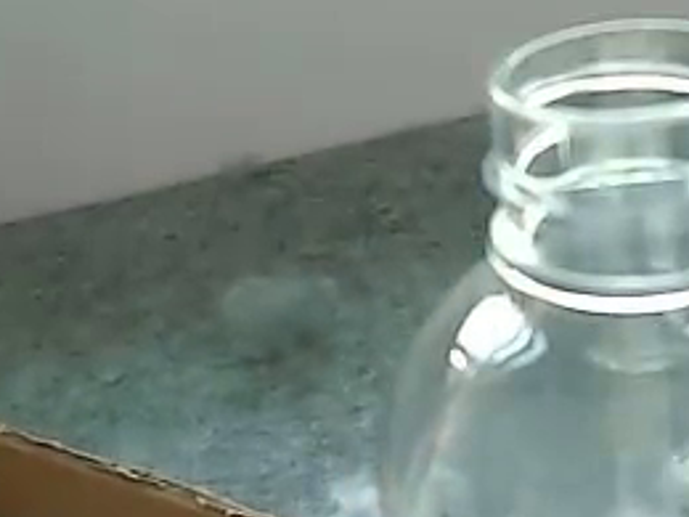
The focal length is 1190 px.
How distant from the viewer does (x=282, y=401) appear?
0.35 metres

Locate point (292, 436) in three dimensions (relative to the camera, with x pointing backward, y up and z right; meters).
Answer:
(-0.331, -0.049, -0.014)

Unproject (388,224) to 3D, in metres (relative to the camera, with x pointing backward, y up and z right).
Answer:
(-0.414, 0.012, 0.015)

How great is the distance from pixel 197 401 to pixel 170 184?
0.466 feet

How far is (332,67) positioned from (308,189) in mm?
47

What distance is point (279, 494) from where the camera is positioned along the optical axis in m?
0.31

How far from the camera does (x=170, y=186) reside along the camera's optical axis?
474mm

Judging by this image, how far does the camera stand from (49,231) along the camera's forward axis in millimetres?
465

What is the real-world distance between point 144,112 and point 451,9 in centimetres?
12.1

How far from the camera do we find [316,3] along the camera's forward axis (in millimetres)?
443

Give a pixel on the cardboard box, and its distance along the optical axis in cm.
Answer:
[25, 491], 30.0 cm

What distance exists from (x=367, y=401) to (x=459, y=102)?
0.17 m

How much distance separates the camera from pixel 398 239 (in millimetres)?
405

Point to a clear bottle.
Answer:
[645,462]

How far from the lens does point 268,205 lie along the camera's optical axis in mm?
445

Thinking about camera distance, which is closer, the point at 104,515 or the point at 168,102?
the point at 104,515

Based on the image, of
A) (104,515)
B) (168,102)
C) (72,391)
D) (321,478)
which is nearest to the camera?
(104,515)

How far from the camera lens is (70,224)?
46.7cm

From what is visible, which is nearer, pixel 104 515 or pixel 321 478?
pixel 104 515
